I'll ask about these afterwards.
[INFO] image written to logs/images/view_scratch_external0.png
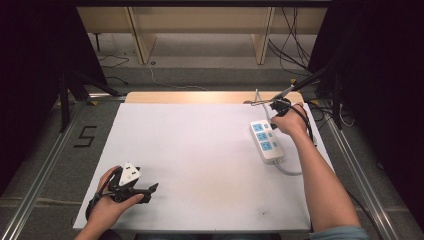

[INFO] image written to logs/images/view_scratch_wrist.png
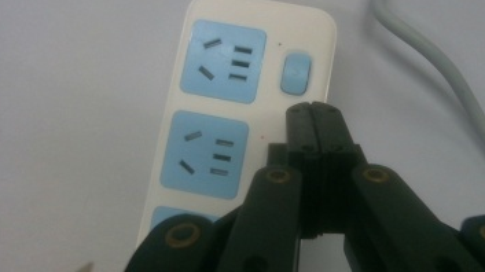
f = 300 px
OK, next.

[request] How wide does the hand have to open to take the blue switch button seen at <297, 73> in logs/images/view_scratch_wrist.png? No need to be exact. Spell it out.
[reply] One centimetre
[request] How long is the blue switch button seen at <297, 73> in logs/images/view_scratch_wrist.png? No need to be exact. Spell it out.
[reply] Two centimetres
